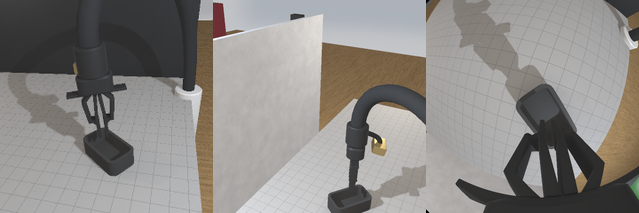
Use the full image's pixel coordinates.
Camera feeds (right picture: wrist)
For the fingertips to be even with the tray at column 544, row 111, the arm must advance 2.5 in.
